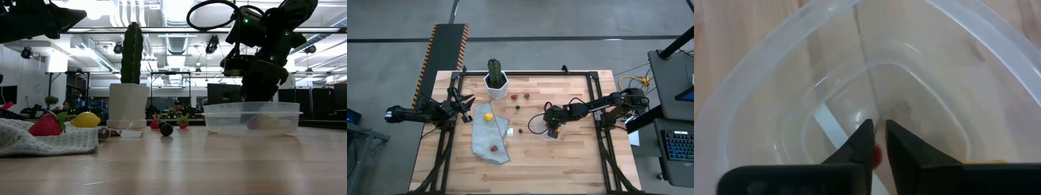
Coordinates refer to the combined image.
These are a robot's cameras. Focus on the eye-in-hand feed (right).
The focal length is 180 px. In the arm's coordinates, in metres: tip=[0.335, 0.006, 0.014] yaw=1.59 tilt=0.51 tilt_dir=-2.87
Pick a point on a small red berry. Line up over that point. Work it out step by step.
Small red berry: at (878, 155)
Where the gripper would land: (885, 125)
Error right in the picture ≈ -0.005 m
Error up in the picture ≈ -0.022 m
Picture right, in the arm's axes = (cos(yaw), sin(yaw)) = (cos(1.59), sin(1.59)) = (-0.019, 1.000)
Picture up, in the arm's axes = (-sin(yaw), cos(yaw)) = (-1.000, -0.019)
Move = error right × picture right + error up × picture up = -0.005 × (-0.019, 1.000) + (-0.022) × (-1.000, -0.019) = (0.022, -0.005) m
New position = tip + move = (0.335, 0.006) + (0.022, -0.005) = (0.357, 0.001) m
Distance to move = √(0.022² + (-0.005)²) = 0.023 m
Lined up before the move (within 0.02 m)? 0.023 ≥ 0.02, so no
